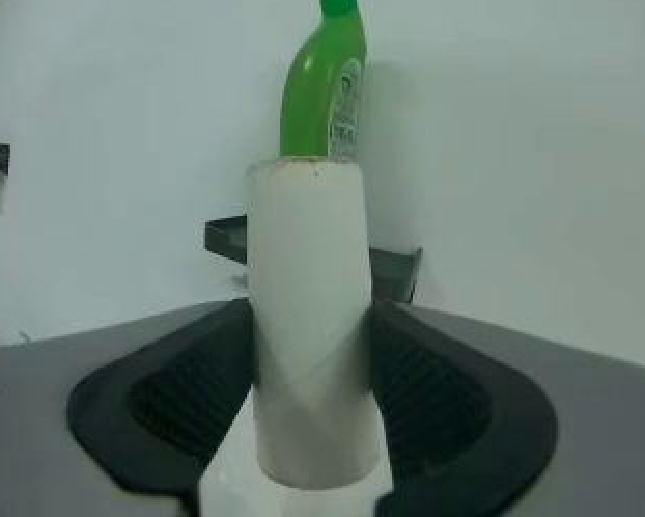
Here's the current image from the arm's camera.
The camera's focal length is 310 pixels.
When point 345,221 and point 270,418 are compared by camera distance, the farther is point 270,418.
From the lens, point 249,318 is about 0.118 m away.
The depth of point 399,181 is 0.274 m.
